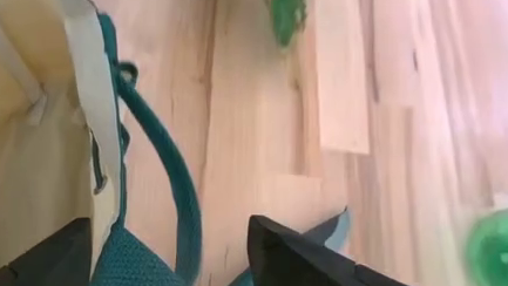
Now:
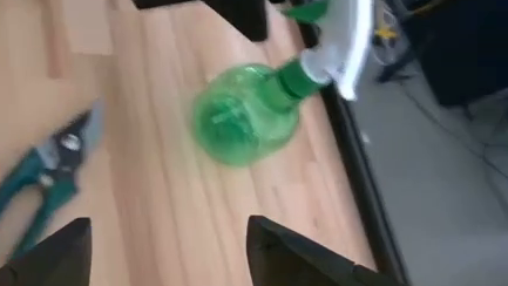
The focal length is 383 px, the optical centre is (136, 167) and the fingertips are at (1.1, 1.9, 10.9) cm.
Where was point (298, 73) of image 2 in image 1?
out of view
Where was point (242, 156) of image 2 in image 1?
out of view
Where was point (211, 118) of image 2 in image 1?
[499, 256]
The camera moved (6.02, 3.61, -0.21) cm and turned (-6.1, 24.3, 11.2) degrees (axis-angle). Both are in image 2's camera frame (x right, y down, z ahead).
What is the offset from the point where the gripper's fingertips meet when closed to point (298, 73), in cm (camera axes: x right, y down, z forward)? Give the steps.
Match in image 1: out of view, so can't triangulate
Depth ≈ 28.1 cm
Right of the camera ≈ 12.0 cm
Down from the camera ≈ -7.0 cm
Offset = (right, down, depth) − fingertips = (12.0, -7.0, 28.1) − (1.1, 1.9, 10.9) = (10.9, -8.9, 17.2) cm
If I closed now, would that point be between the fingertips? no
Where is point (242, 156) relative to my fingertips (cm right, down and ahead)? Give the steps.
Match in image 1: out of view, so can't triangulate
Depth ≈ 34.9 cm
Right of the camera = (x − centre x) × depth ÷ focal length = (242 − 136) × 34.9 ÷ 383 = 9.7 cm
Down from the camera = (y − centre y) × depth ÷ focal length = (156 − 167) × 34.9 ÷ 383 = -1.0 cm
Offset = (right, down, depth) − fingertips = (9.7, -1.0, 34.9) − (1.1, 1.9, 10.9) = (8.6, -2.9, 24.0) cm
If I closed now, would that point be between the fingertips? no
